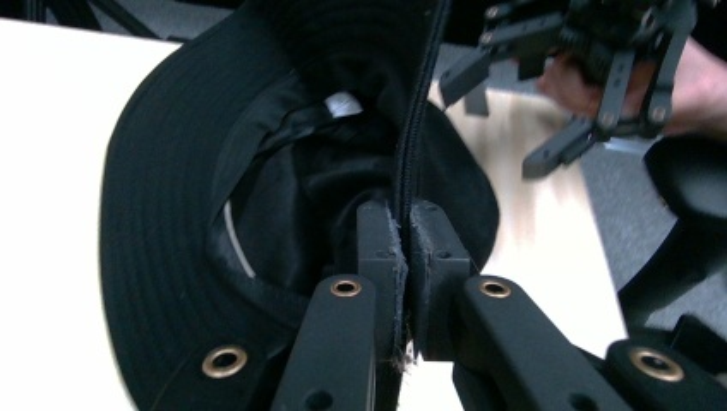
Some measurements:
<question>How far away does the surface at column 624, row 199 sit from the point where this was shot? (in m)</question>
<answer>Around 1.222 m.</answer>
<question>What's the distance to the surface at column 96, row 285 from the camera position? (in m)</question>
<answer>Around 0.217 m.</answer>
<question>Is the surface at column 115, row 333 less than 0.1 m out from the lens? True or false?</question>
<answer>False.</answer>
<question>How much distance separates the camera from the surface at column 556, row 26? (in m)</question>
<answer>Around 0.224 m.</answer>
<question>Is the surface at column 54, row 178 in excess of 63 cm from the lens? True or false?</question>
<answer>False.</answer>
